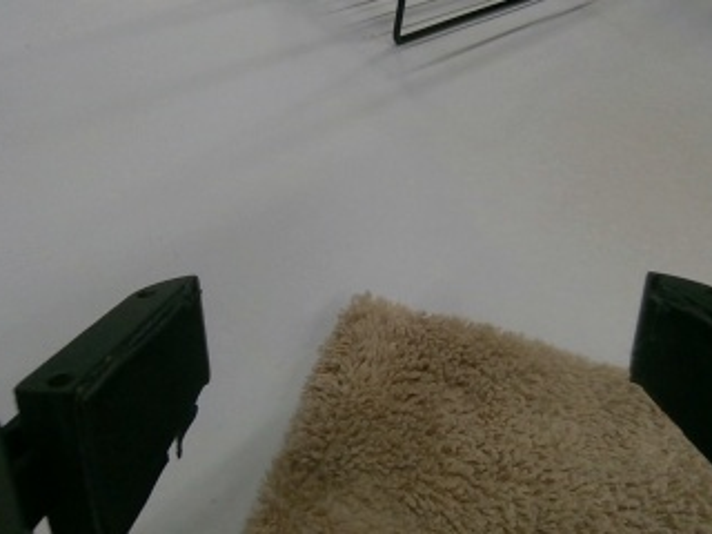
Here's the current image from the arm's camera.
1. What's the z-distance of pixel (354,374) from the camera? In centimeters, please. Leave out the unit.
15.0
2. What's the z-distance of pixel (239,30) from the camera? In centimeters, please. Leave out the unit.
27.9
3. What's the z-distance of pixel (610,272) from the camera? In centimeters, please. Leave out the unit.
19.4
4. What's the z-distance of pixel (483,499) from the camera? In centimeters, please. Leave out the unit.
13.0
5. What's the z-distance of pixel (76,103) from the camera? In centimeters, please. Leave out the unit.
22.4
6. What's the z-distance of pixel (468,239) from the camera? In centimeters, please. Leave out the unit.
19.7
